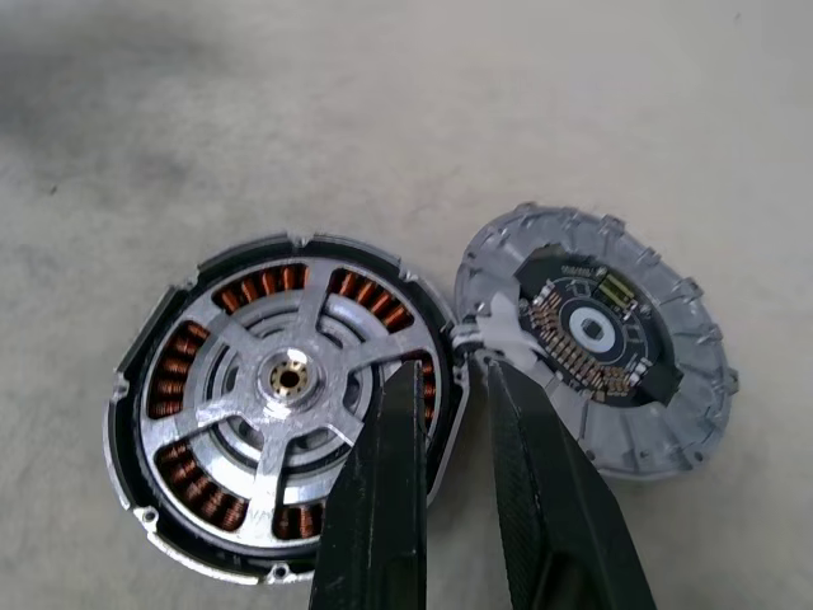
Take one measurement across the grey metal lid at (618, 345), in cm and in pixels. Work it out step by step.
True size ≈ 8.1 cm
Endpoints: (500, 217), (714, 449)
Apparent size = √((714 − 500)² + (449 − 217)²) = 316 px
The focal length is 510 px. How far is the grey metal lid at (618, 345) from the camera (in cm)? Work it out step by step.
Depth = focal length × true size / apparent size = 510 × 8.1 / 316 = 13.1 cm
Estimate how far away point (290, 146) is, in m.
0.199
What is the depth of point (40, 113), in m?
0.204
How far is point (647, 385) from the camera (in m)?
0.132
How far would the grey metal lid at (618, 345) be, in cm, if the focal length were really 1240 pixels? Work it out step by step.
Depth = focal length × true size / apparent size = 1240 × 8.1 / 316 = 31.8 cm
